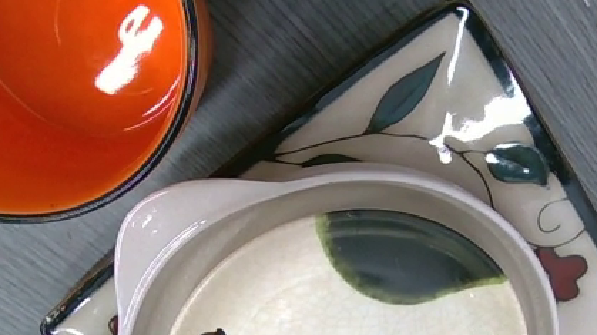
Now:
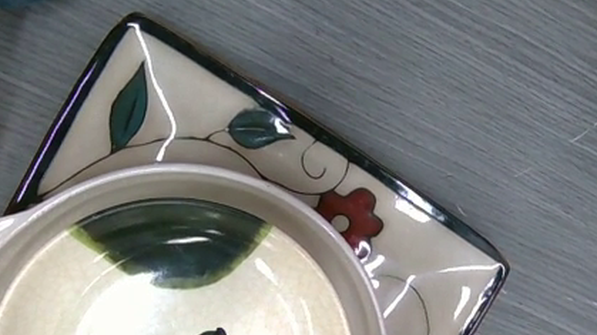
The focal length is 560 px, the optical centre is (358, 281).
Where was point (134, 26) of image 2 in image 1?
[462, 13]
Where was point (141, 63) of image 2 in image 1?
[441, 54]
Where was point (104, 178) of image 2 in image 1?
[369, 176]
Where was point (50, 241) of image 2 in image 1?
[292, 224]
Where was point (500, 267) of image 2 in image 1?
out of view
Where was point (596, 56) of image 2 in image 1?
out of view
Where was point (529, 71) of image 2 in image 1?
out of view
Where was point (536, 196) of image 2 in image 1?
out of view
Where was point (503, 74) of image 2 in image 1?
out of view
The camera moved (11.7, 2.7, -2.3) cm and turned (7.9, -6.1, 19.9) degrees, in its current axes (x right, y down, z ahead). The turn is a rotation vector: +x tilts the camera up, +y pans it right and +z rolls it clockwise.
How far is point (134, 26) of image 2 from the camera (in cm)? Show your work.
In image 1: (462, 13)
Lens distortion: small
Corrected for the turn = (462, 13) rotated by (-7.9, 6.1, -19.9) degrees = (434, 70)
Shift in x = 434 - 134 = 300 px
Pixels from centre = 434 - 358 = 76 px
Depth = (focal length · move right - pixels from centre · move ahead) / shift = (560 · 11.7 - 76 · (-2.3)) / 300 = (6552 - (-174.8)) / 300 = 6726.8 / 300 = 22.4 cm
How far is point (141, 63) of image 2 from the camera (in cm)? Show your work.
In image 1: (441, 54)
Lens distortion: small
Corrected for the turn = (441, 54) rotated by (-7.9, 6.1, -19.9) degrees = (429, 112)
Shift in x = 429 - 141 = 288 px
Pixels from centre = 429 - 358 = 71 px
Depth = (focal length · move right - pixels from centre · move ahead) / shift = (560 · 11.7 - 71 · (-2.3)) / 288 = (6552 - (-163.3)) / 288 = 6715.3 / 288 = 23.3 cm
